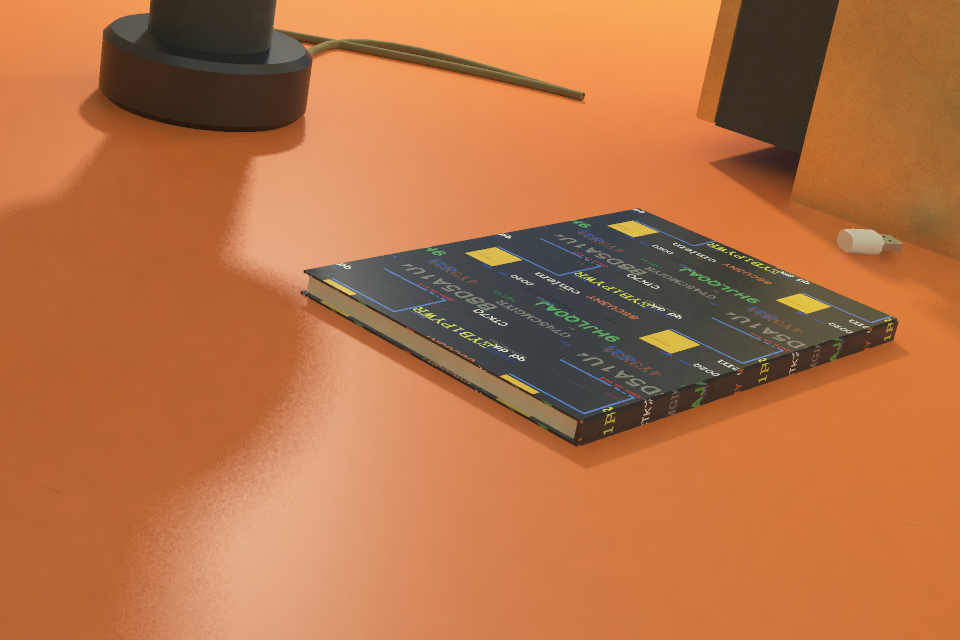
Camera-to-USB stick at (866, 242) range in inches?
31.8 inches

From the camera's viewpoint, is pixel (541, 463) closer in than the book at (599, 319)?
Yep

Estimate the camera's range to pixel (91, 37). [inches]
37.6 inches

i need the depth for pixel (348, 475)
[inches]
20.1 inches

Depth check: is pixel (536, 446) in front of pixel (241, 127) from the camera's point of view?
Yep

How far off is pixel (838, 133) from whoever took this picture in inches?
33.8 inches

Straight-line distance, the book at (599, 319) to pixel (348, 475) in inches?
6.5 inches

